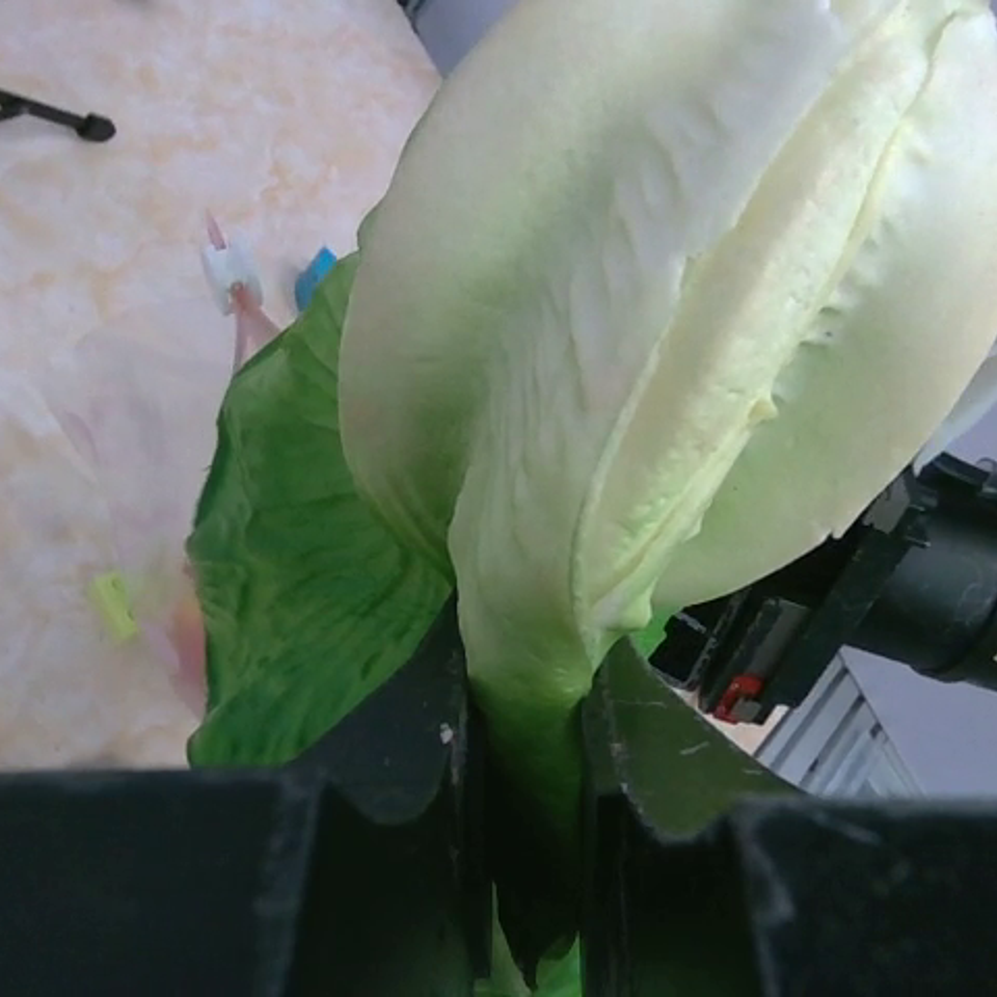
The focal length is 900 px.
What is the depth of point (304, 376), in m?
0.130
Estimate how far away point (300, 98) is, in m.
0.662
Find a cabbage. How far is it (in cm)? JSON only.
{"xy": [698, 227], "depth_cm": 9.1}
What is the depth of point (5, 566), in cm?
42.2
